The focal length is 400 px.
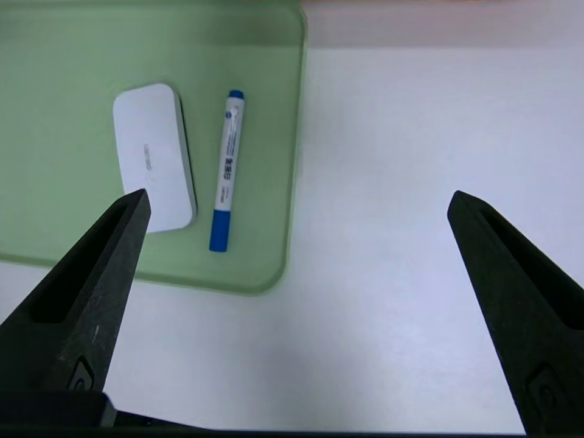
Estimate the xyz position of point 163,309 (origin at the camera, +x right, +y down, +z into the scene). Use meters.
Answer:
(-0.126, 0.089, 0.379)

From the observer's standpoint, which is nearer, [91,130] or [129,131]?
[129,131]

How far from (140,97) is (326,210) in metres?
0.195

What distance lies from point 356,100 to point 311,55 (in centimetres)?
5.7

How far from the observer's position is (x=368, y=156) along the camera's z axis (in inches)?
13.73

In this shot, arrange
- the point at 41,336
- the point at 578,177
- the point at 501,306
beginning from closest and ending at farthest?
the point at 41,336, the point at 501,306, the point at 578,177

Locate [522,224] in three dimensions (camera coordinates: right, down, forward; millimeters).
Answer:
(188, 5, 336)

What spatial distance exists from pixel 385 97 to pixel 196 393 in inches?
12.88

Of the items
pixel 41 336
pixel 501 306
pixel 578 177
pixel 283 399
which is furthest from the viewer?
pixel 283 399

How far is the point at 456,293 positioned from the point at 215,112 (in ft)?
0.871

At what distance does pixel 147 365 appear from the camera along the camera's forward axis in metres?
0.384

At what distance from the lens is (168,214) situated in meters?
0.346

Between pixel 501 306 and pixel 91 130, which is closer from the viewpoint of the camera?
pixel 501 306

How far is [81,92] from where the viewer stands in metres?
0.380

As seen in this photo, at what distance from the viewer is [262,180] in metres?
0.360

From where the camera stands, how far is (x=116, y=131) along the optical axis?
13.63 inches

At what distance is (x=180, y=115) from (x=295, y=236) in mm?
151

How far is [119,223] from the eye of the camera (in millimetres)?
98

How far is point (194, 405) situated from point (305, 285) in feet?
0.538

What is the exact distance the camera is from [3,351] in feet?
0.206

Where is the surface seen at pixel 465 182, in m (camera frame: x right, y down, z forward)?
(0.144, -0.031, 0.340)

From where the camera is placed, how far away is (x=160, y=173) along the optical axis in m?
0.339

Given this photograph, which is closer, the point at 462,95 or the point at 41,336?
the point at 41,336
